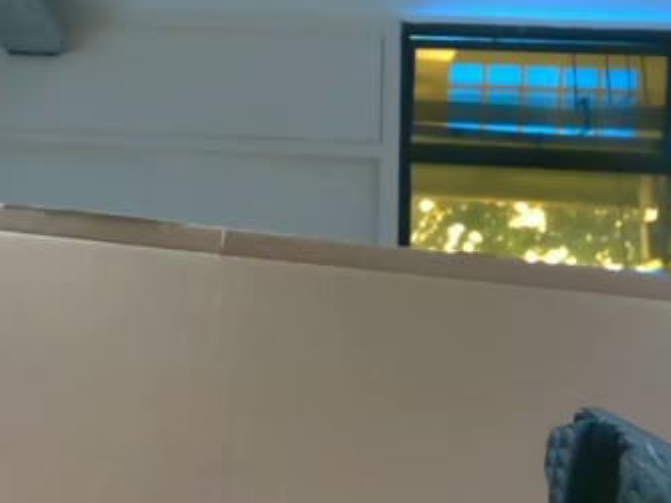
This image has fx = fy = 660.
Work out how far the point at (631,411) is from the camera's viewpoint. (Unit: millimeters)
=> Roughly 793 millimeters.
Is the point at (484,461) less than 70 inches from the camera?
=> Yes.
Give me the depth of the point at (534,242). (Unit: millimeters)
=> It's about 2407 millimeters away.
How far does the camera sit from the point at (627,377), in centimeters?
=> About 80.0 centimeters.
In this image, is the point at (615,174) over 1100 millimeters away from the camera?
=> Yes.
